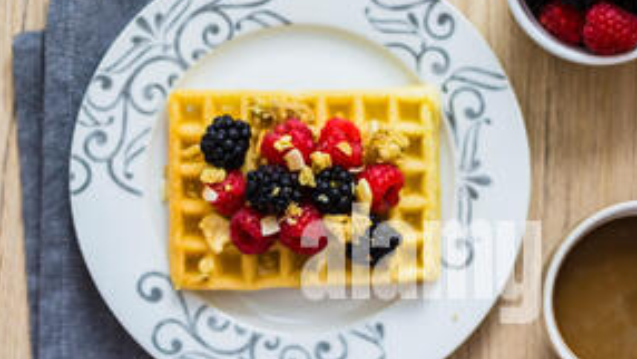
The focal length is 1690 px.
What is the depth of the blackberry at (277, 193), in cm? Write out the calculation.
Opposite edges: (245, 193), (302, 193)
True size ≈ 2.6 cm
Size in the image = 302 - 245 = 57 px
Distance from the camera = focal length · true size / size in the image = 1690 · 2.6 / 57 = 77.1 cm
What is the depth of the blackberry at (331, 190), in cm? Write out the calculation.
Opposite edges: (334, 165), (334, 215)
True size ≈ 2.2 cm
Size in the image = 215 - 165 = 50 px
Distance from the camera = focal length · true size / size in the image = 1690 · 2.2 / 50 = 74.4 cm
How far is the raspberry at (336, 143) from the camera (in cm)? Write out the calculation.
Opposite edges: (340, 117), (341, 167)
True size ≈ 2.3 cm
Size in the image = √((341 - 340)² + (167 - 117)²) = 50 px
Distance from the camera = focal length · true size / size in the image = 1690 · 2.3 / 50 = 77.7 cm
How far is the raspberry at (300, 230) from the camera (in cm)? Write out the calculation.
Opposite edges: (302, 205), (302, 255)
True size ≈ 2.3 cm
Size in the image = 255 - 205 = 50 px
Distance from the camera = focal length · true size / size in the image = 1690 · 2.3 / 50 = 77.7 cm
